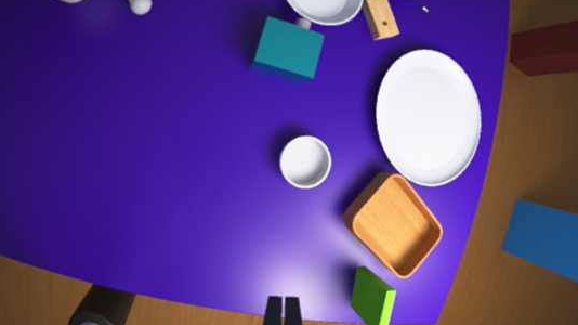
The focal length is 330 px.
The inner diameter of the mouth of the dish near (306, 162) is 68 mm.
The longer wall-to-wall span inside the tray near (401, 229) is 155 mm.
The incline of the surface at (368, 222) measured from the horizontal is 0 degrees.
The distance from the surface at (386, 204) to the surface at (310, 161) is 153 mm.
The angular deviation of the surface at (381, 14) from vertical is 89 degrees.
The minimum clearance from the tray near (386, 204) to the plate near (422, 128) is 7 mm.
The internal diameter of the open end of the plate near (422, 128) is 229 mm.
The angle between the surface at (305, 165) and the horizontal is 0 degrees.
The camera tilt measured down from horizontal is 75 degrees.
